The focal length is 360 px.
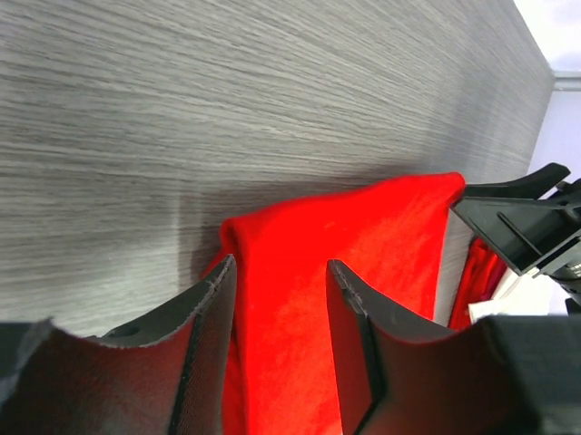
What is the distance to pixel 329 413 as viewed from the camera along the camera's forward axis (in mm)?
276

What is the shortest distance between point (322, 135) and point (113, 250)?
0.133 meters

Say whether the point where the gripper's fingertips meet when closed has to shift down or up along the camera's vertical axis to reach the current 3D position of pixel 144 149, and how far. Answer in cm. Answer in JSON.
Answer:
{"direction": "up", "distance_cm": 4.6}

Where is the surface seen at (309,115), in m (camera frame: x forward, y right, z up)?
(0.205, 0.010, 0.060)

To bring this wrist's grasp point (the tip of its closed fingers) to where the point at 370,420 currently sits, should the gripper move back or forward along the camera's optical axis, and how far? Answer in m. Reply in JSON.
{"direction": "back", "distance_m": 0.075}

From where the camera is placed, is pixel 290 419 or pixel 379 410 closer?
pixel 379 410

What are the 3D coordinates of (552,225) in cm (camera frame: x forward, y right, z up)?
(29.1, 21.5, -0.5)

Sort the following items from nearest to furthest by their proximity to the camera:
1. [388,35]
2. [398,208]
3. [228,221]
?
[228,221], [388,35], [398,208]

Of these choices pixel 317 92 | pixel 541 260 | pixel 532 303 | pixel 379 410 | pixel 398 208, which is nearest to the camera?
pixel 379 410

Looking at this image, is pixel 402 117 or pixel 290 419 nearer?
pixel 290 419

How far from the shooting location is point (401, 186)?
0.266m

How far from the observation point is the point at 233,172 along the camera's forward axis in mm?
178

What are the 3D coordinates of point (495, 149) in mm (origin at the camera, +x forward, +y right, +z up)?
(474, 274, 95)

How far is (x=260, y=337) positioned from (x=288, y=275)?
0.125 ft

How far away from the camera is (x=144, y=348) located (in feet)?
0.166

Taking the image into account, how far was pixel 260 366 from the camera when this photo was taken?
20.6 centimetres

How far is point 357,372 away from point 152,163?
113 millimetres

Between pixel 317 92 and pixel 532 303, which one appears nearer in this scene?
pixel 317 92

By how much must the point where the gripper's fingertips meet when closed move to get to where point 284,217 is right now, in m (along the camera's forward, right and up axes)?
(0.039, 0.000, 0.019)

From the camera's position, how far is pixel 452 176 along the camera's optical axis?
1.028 feet

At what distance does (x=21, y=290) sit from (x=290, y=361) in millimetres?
152

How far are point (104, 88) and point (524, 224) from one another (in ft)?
1.036

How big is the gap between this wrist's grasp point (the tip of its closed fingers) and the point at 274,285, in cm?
5.0

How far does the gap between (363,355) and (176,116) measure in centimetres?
12.1

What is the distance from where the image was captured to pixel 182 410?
2.69 inches

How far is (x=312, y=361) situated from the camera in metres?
0.243

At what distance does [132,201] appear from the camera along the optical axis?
5.70 inches
